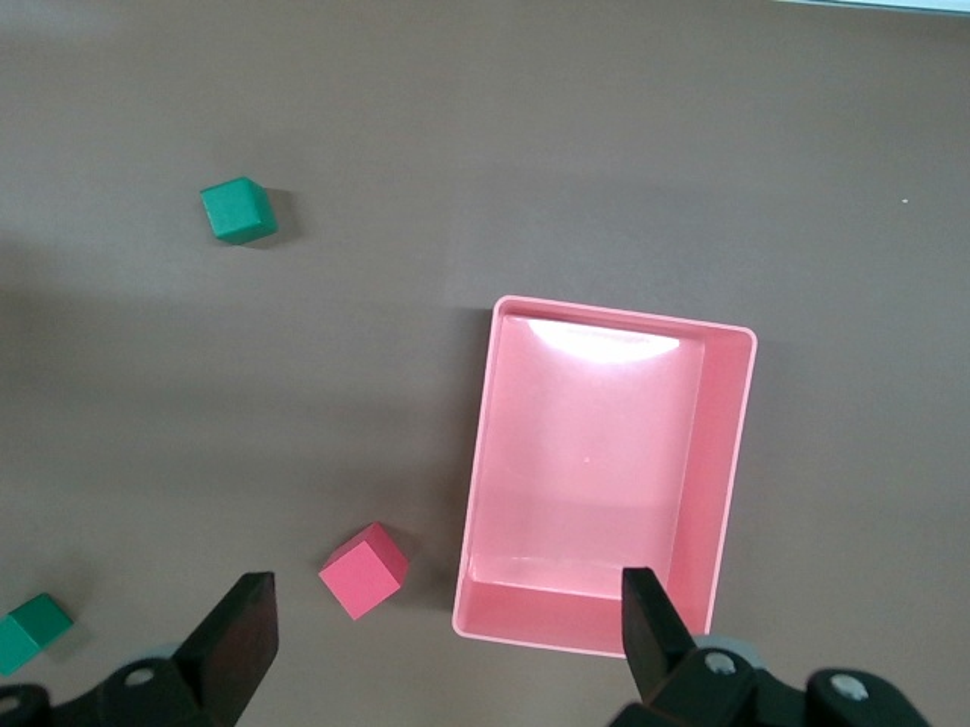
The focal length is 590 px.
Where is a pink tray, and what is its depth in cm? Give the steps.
Position in the image: (611, 420)
Opposite edges: (475, 464), (729, 499)
Size in pixels = √((729 − 475)² + (499 − 464)²) = 256 px
True size ≈ 25.3 cm
Depth = focal length × true size ÷ size in pixels = 590 × 25.3 ÷ 256 = 58.3 cm
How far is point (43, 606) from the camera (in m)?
0.638
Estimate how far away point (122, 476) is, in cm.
64.2
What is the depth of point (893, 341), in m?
0.622
